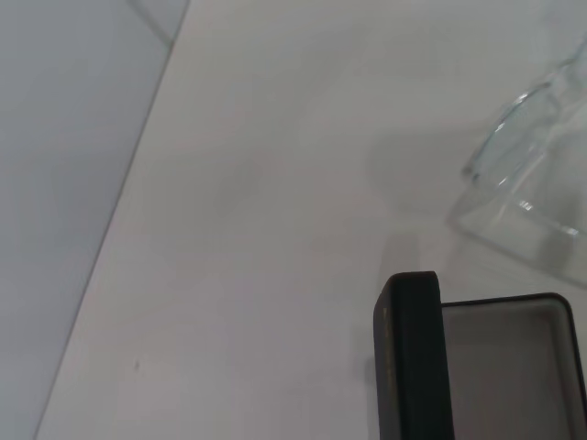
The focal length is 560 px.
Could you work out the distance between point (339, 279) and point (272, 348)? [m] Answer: approximately 0.059 metres
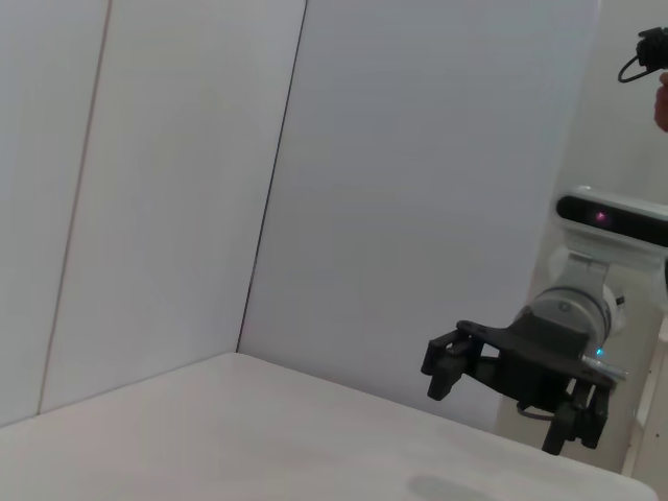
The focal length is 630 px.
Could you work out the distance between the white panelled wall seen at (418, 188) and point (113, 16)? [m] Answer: approximately 0.469 metres
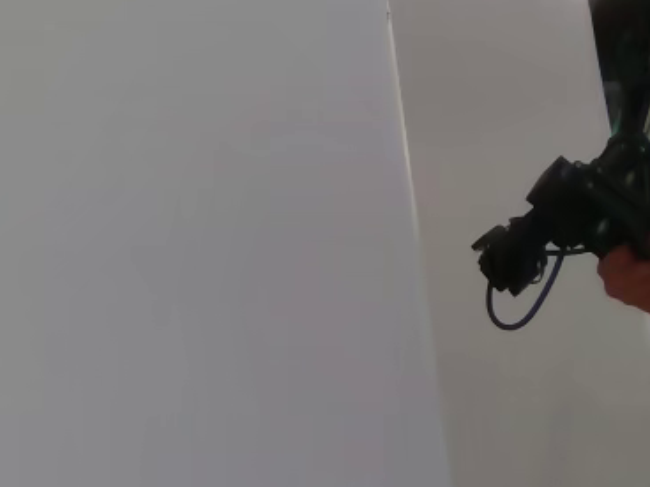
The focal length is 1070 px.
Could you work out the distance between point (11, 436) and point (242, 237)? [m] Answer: approximately 0.226 metres
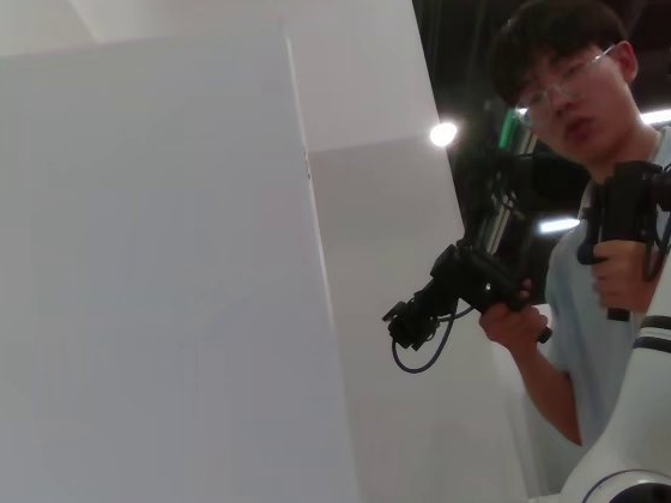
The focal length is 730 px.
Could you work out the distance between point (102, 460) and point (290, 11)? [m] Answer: approximately 1.914 metres
